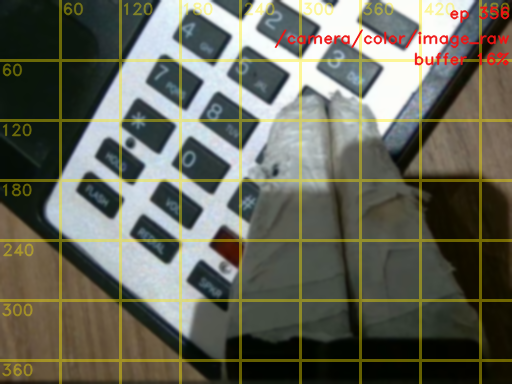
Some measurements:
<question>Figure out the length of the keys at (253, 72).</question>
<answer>1.4 centimetres end to end.</answer>
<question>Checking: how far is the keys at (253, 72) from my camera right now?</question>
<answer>12.7 centimetres or so.</answer>
